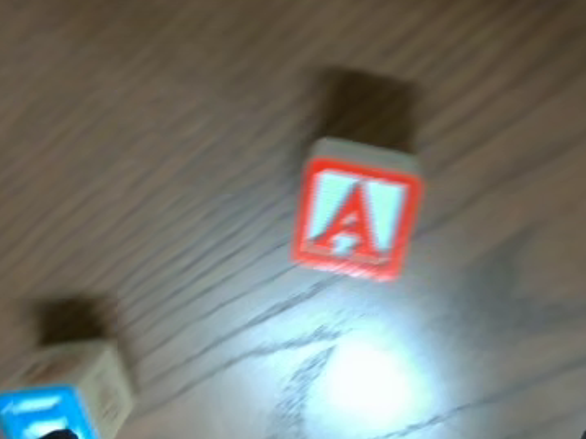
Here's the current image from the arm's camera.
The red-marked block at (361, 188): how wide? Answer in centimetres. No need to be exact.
about 3 centimetres
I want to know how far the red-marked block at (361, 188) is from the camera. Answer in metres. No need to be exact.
about 0.14 metres
